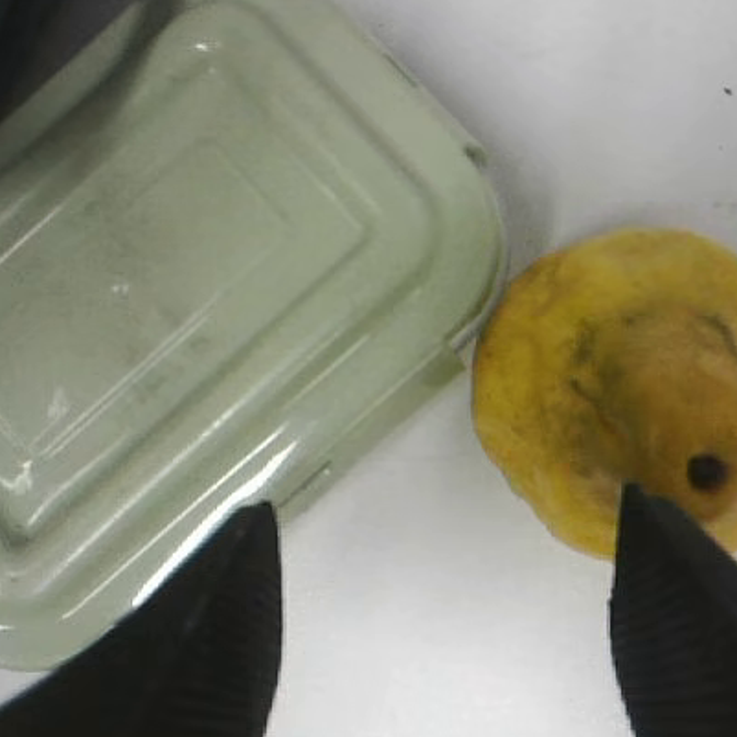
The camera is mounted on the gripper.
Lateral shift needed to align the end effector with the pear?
3.3 centimetres to the right
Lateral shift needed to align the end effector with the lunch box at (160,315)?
5.6 centimetres to the left
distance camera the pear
around 15.4 centimetres
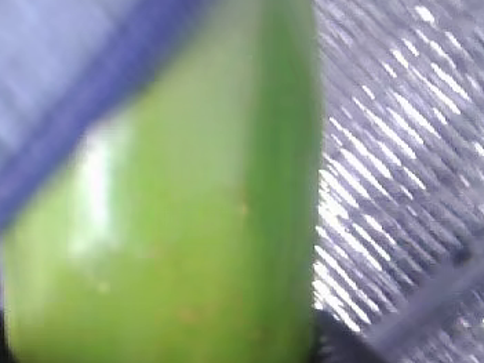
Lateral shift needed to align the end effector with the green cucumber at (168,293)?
0.2 centimetres to the right
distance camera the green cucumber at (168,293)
around 9.6 centimetres
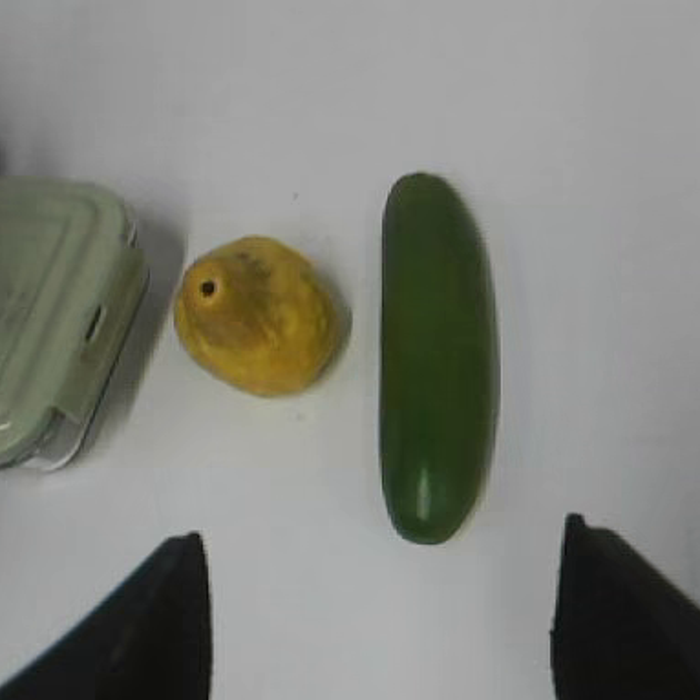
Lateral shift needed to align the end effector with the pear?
4.6 centimetres to the left
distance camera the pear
around 36.9 centimetres
